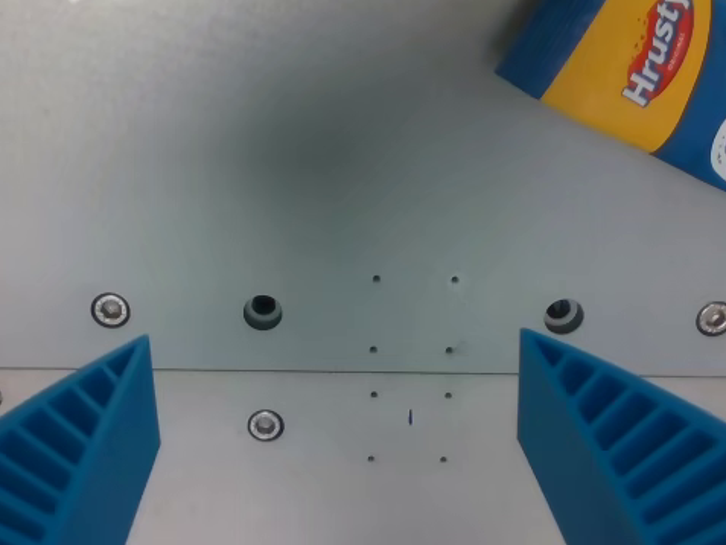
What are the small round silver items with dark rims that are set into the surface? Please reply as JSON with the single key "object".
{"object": "screws"}
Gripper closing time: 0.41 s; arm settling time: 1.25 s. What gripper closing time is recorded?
The recorded gripper closing time is 0.41 s.
Check which of the bare grey metal plate located at column 323, row 157 and the surface at column 509, row 405 is farther from the camera.
the surface at column 509, row 405
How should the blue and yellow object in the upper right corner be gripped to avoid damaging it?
Gently around its sides
Report the depth value at the surface at column 569, row 151. Give it in cm.
53.4cm
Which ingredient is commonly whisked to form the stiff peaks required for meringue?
Egg whites
the depth at the surface at column 162, row 73 (cm)?
49.8cm
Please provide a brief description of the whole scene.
The photo shows a smooth grey surface with a straight seam across it, several small holes and a few metal fasteners. Two blue ribbed gripper fingers extend in from the lower left and lower right. A blue and yellow container with a red Hrusty logo lies partly in view at the upper right.
